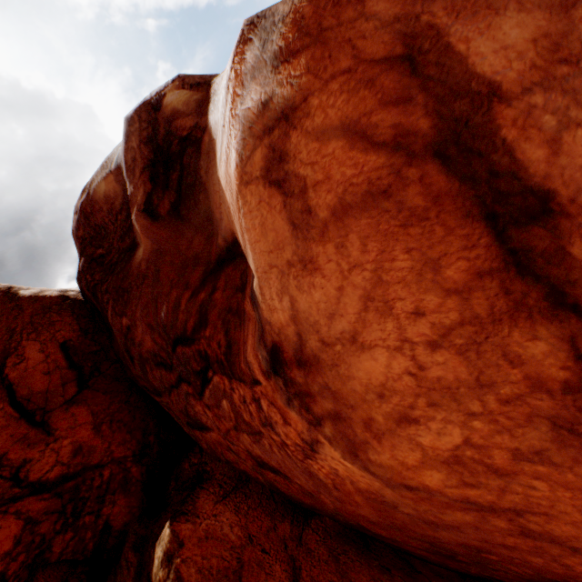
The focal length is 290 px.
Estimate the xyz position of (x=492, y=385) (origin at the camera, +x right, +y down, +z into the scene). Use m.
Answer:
(1.85, 0.87, 2.68)

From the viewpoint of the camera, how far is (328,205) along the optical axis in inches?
120

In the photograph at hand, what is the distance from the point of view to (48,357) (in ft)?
34.1

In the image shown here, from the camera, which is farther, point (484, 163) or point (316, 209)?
point (316, 209)

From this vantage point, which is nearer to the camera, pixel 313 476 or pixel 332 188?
pixel 332 188

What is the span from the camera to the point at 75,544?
8.23 m

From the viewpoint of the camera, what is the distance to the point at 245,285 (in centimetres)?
530

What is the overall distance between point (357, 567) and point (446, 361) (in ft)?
20.9

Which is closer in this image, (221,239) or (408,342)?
(408,342)

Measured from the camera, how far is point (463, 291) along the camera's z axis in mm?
2523

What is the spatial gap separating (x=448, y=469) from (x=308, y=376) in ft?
6.18

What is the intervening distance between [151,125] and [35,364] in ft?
29.6

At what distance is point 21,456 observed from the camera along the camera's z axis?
8570mm

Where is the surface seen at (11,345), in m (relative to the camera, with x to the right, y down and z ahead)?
(-9.49, 1.84, 9.88)

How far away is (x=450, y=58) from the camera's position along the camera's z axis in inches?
103

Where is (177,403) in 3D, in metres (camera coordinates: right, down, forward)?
(-3.06, 3.04, 7.87)

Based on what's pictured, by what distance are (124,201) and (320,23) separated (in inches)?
329

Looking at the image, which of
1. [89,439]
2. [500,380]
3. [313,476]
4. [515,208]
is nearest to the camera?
[515,208]

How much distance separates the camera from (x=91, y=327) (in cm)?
1175

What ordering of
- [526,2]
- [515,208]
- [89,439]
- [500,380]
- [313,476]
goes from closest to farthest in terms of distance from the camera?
1. [515,208]
2. [500,380]
3. [526,2]
4. [313,476]
5. [89,439]

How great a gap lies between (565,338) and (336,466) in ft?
11.6

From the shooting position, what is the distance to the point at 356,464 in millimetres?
3988

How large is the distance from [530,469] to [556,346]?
4.82 ft
